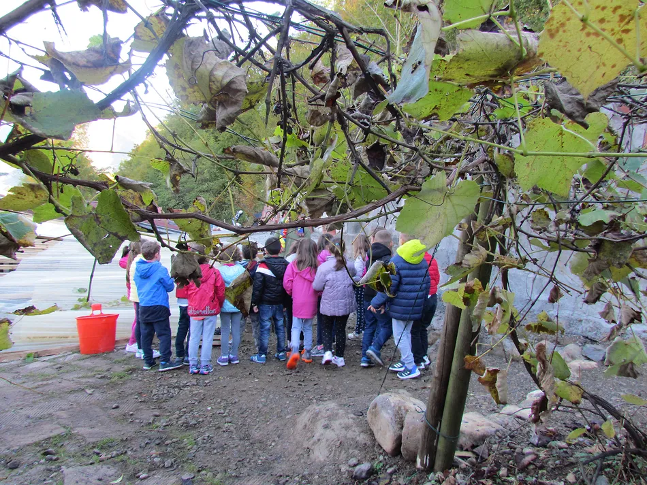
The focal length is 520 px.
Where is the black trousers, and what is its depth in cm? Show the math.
Pixel: (422, 330)
Endpoints: (415, 362), (432, 294)
Span in pixels = √((432 - 415)² + (362 - 294)²) = 70 px
True span ≈ 63.8 cm
Depth = focal length × true span / span in pixels = 520 × 63.8 / 70 = 473.9 cm
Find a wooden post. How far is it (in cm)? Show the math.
Pixel: (458, 366)
Endpoints: (440, 471), (489, 201)
Span in pixels = √((489 - 440)² + (471 - 201)²) = 274 px
True span ≈ 134.9 cm
Depth = focal length × true span / span in pixels = 520 × 134.9 / 274 = 256.0 cm
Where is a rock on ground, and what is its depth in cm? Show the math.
Pixel: (327, 432)
Endpoints: (293, 433), (366, 432)
Span in pixels = √((366 - 293)² + (433 - 432)²) = 73 px
True span ≈ 48.2 cm
Depth = focal length × true span / span in pixels = 520 × 48.2 / 73 = 343.3 cm
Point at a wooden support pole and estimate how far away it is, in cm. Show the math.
Pixel: (443, 364)
Endpoints: (424, 469), (473, 213)
Span in pixels = √((473 - 424)² + (469 - 213)²) = 261 px
True span ≈ 132.4 cm
Depth = focal length × true span / span in pixels = 520 × 132.4 / 261 = 263.8 cm
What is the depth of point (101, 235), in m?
1.53
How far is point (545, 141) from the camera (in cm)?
154.9
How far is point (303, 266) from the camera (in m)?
4.90
